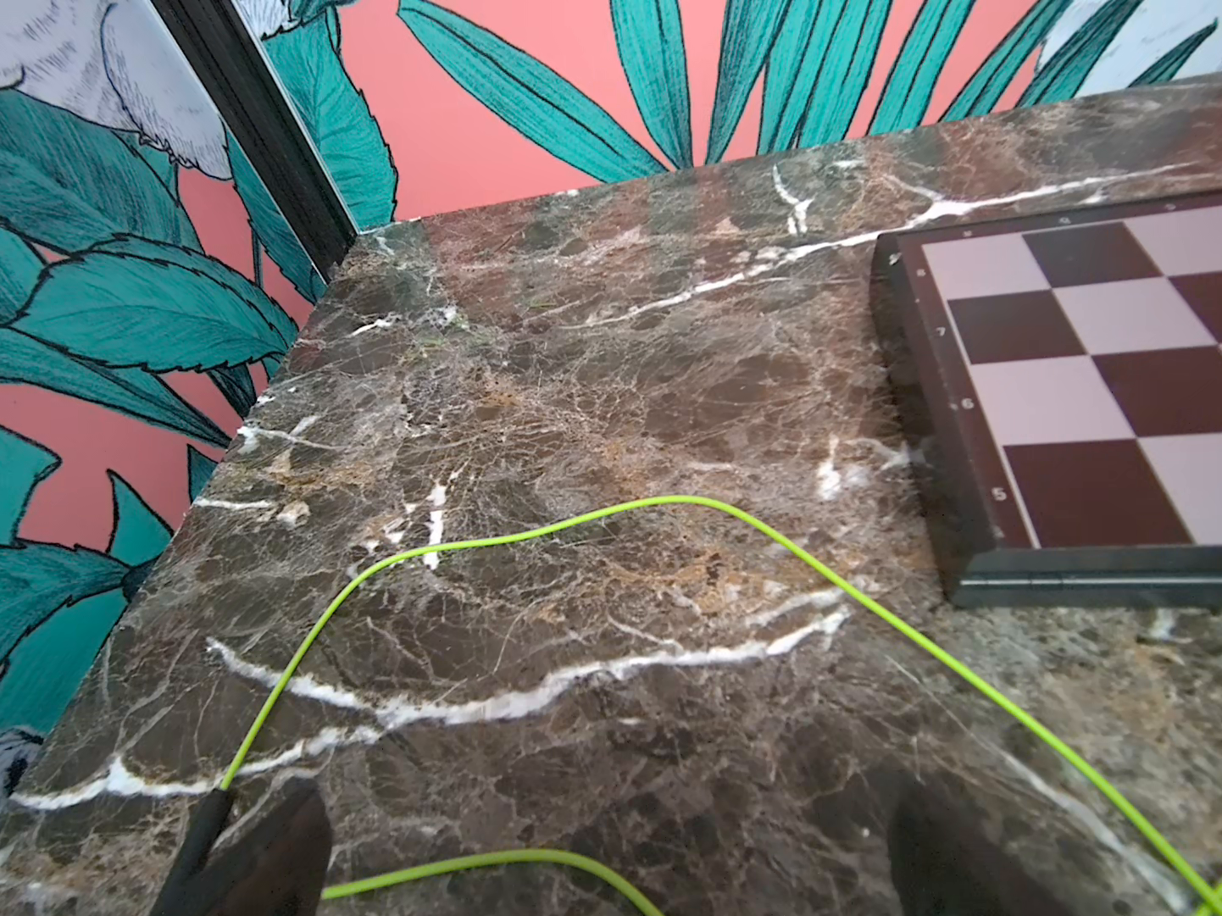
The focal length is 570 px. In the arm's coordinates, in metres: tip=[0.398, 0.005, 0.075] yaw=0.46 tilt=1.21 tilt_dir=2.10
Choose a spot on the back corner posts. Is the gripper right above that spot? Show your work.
Back corner posts: pixel (256, 123)
Where the gripper would land: (655, 884)
Gap right in the image ≈ -0.221 m
Gap up in the image ≈ 0.382 m
Image right, in the arm's axes = (cos(yaw), sin(yaw)) = (cos(0.46), sin(0.46)) = (0.896, 0.444)
Image up, in the arm's axes = (-sin(yaw), cos(yaw)) = (-0.444, 0.896)
Move = gap right × image right + gap up × image up = -0.221 × (0.896, 0.444) + 0.382 × (-0.444, 0.896) = (-0.368, 0.244) m
Goal = tip + move = (0.398, 0.005) + (-0.368, 0.244) = (0.030, 0.249) m
Length of the move = √((-0.368)² + 0.244²) = 0.442 m
Lined up (within 0.02 m)? 0.442 ≥ 0.02, so no
